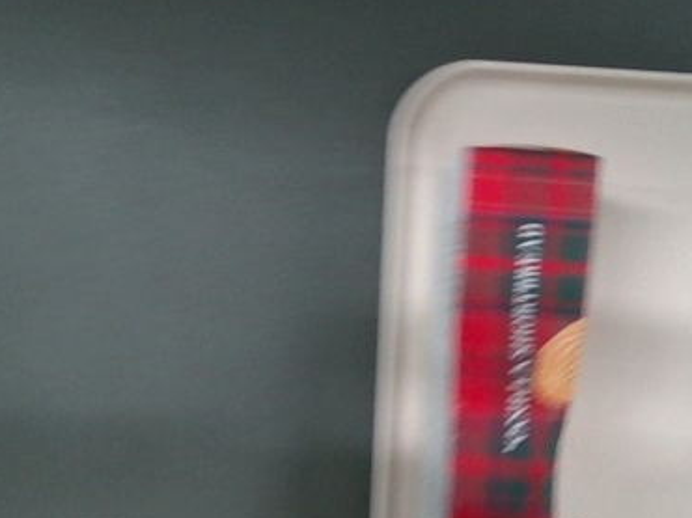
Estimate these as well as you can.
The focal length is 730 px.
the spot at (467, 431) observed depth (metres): 0.215
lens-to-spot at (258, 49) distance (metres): 0.310
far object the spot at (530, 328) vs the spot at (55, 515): spot at (55, 515)
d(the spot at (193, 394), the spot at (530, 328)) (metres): 0.169
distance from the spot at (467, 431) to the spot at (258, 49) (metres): 0.185
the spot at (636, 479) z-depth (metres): 0.315
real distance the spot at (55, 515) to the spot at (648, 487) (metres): 0.267
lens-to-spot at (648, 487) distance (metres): 0.315
